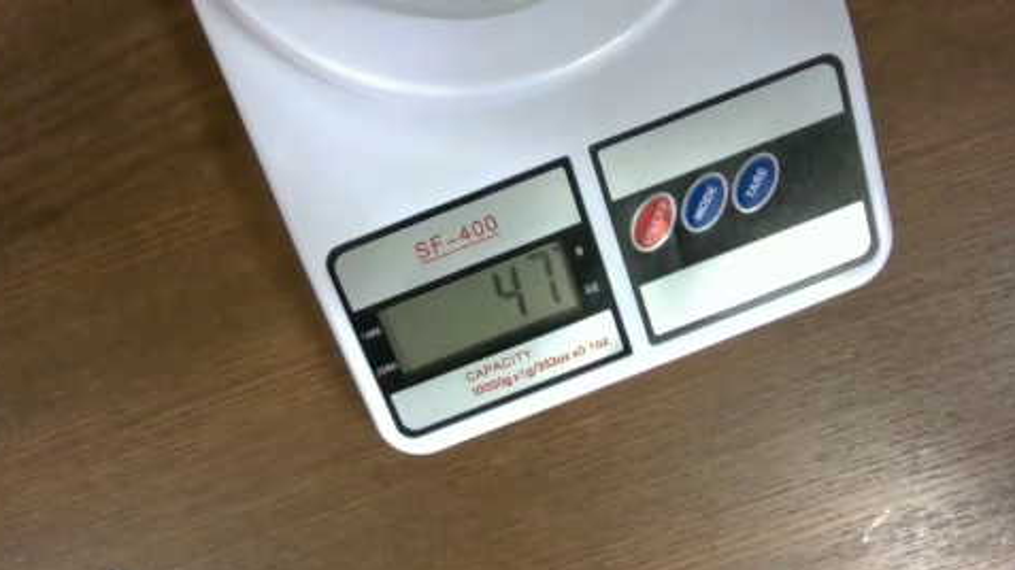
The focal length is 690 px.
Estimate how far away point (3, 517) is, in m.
0.211
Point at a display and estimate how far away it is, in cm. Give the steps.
Location: (516, 294)
Endpoints: (390, 342), (570, 274)
Size in the image = √((570 - 390)² + (342 - 274)²) = 192 px
True size ≈ 5.1 cm
Distance from the camera = focal length × true size / size in the image = 690 × 5.1 / 192 = 18.3 cm
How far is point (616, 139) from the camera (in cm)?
17.8
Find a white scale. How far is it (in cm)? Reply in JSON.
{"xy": [573, 171], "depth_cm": 17.8}
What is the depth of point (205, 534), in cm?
21.3
